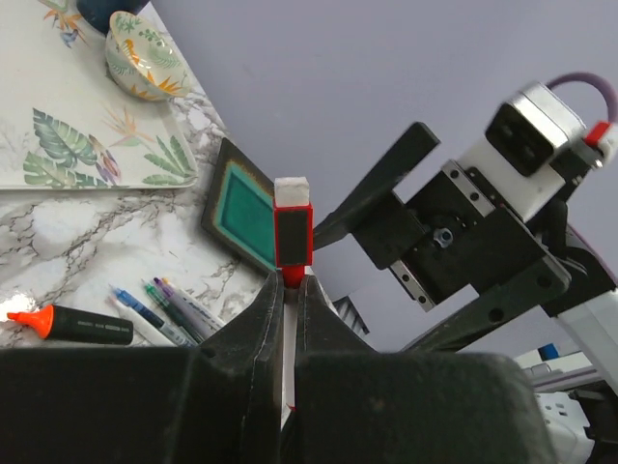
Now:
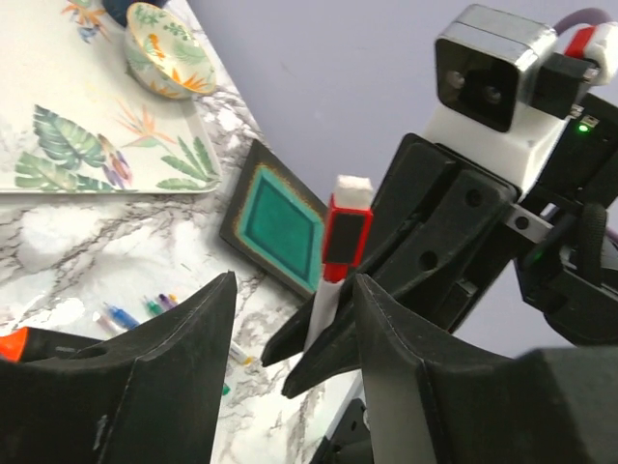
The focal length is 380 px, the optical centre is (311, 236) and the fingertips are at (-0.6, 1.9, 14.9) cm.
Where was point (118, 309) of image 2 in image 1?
[121, 291]
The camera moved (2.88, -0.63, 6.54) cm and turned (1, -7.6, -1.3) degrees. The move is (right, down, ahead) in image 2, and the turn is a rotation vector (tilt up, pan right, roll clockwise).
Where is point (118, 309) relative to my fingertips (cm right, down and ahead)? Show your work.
Same point in image 1: (121, 291)
Lens distortion: small
Without the rotation = (121, 291) rotated by (-1, 7.6, 1.3) degrees = (179, 291)
Disparity in x = 179 - 118 = 61 px
Pixels from centre = 179 - 311 = -132 px
Depth = (focal length · move right - pixels from centre · move ahead) / disparity = (380 · 2.88 - (-132) · 6.54) / 61 = (1094.4 - (-863.28)) / 61 = 1957.68 / 61 = 32.1 cm
Right of the camera ≈ -16.6 cm
Down from the camera ≈ 6.2 cm
From the fingertips = (right, down, depth) - fingertips = (-16.6, 6.2, 32.1) - (-0.6, 1.9, 14.9) = (-16.0, 4.3, 17.2) cm
Is that point where the fingertips would close? no
